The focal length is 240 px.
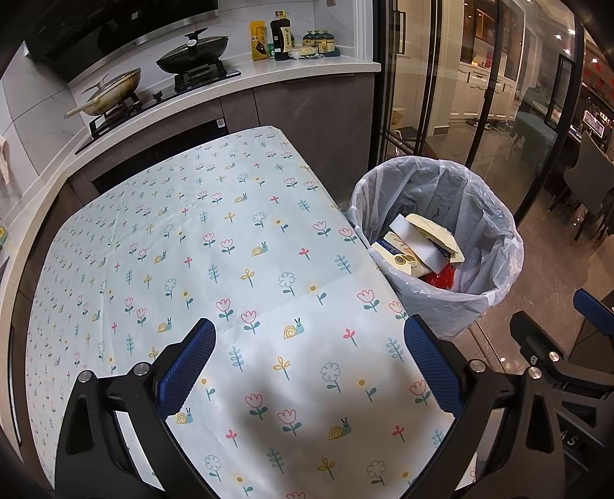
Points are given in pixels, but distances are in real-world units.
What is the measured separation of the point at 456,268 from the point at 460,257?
119mm

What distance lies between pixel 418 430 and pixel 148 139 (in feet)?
3.17

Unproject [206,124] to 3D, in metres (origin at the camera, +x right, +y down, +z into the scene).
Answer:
(-0.354, -0.437, 0.691)

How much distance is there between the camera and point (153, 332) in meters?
0.20

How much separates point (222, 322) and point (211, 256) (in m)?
0.08

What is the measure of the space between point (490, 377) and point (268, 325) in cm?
18.1

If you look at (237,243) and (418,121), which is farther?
(418,121)

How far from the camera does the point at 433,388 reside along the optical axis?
0.07 m

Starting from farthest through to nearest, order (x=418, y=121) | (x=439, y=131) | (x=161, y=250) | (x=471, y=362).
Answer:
(x=439, y=131) > (x=418, y=121) > (x=161, y=250) > (x=471, y=362)

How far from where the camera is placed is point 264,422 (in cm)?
15.2

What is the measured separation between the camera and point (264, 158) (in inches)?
14.67

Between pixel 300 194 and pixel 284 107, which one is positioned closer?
pixel 300 194

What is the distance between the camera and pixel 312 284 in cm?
22.5

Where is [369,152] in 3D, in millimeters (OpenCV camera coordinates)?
(316, -494, 1114)

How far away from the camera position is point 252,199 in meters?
0.31

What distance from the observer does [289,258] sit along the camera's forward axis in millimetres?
246

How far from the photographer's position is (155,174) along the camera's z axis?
15.85 inches

